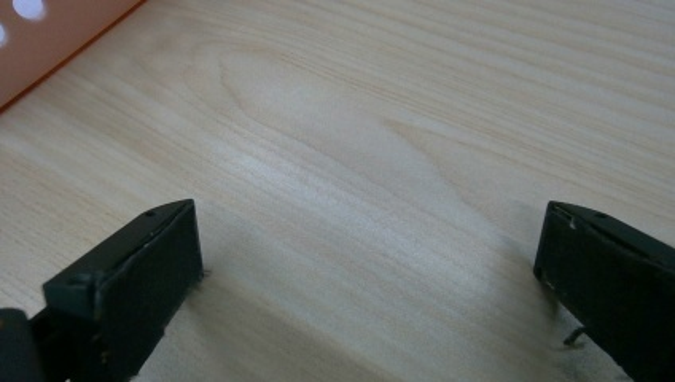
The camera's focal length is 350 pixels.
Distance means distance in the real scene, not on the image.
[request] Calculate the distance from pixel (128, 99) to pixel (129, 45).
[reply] 2.9 cm
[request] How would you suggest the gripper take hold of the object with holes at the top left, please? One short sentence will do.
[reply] Move towards the top left until more of it is in view, then gently grip its edge.
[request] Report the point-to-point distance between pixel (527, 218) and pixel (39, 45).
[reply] 17.9 cm
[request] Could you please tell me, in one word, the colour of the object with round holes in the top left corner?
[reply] Orange
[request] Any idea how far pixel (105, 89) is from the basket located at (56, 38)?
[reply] 2.6 cm
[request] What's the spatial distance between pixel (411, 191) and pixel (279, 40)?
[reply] 8.3 cm
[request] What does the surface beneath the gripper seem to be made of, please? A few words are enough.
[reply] Wood, or a wood-grain laminate
